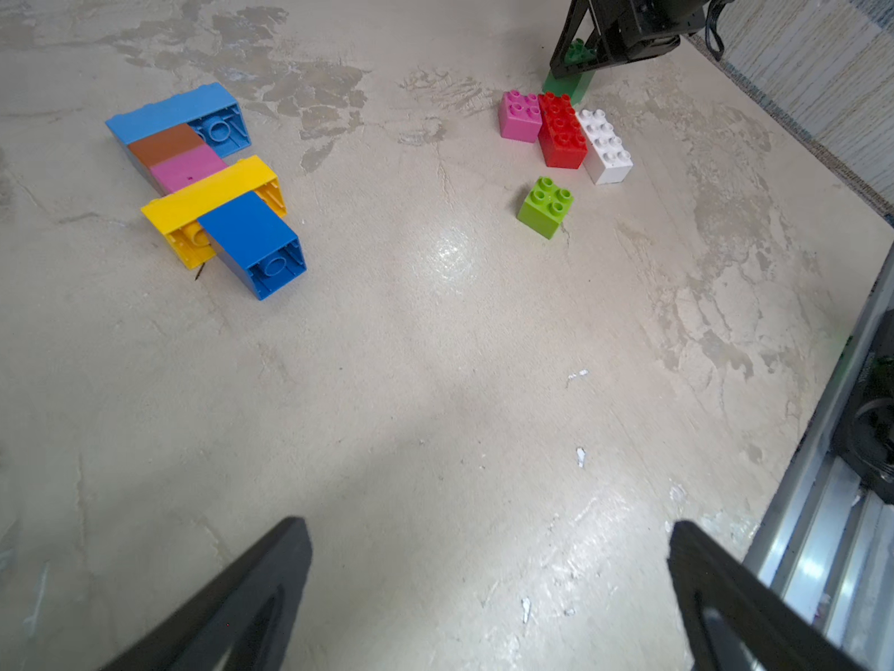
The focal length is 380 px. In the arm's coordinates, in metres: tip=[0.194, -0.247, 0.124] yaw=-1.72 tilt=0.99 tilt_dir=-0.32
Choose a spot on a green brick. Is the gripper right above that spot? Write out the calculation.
Green brick: pixel (550, 201)
Spot straight below the gripper: (439, 540)
Error right in the picture ≈ 0.066 m
Error up in the picture ≈ 0.208 m
Picture right, in the arm's axes = (cos(yaw), sin(yaw)) = (cos(-1.72), sin(-1.72)) = (-0.149, -0.989)
Picture up, in the arm's axes = (-sin(yaw), cos(yaw)) = (0.989, -0.149)
Move = error right * picture right + error up * picture up = 0.066 * (-0.149, -0.989) + 0.208 * (0.989, -0.149) = (0.196, -0.096) m
Goal = tip + move = (0.194, -0.247) + (0.196, -0.096) = (0.390, -0.343) m
Distance to move = sqrt(0.196^2 + (-0.096)^2) = 0.218 m
Lined up (within 0.02 m)? 0.218 >= 0.02, so no
